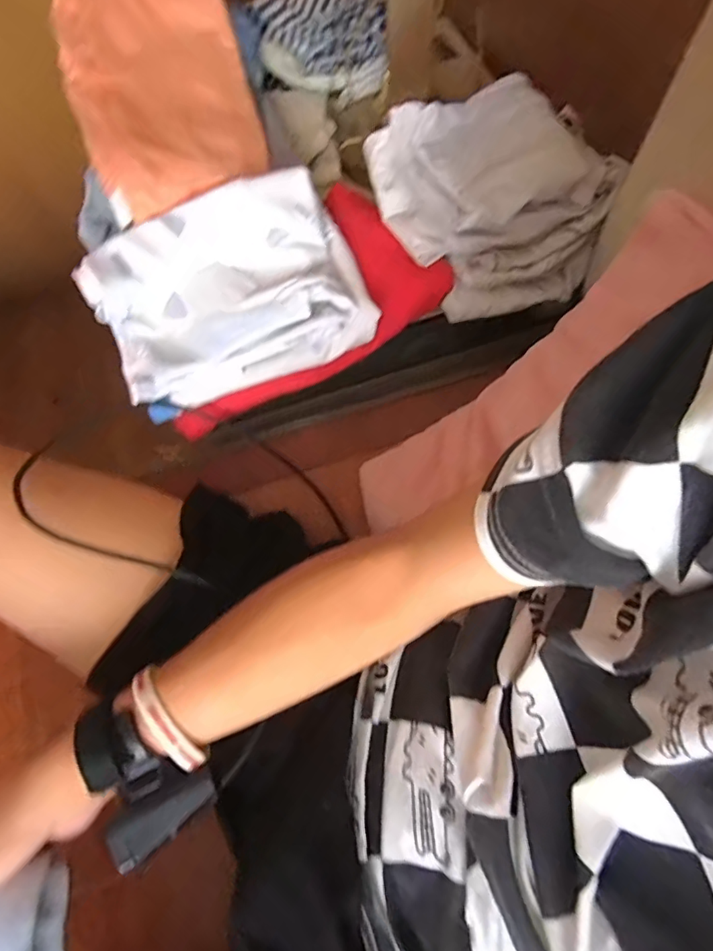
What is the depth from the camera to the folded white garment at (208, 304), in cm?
47.4
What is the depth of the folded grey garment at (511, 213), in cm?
51.8
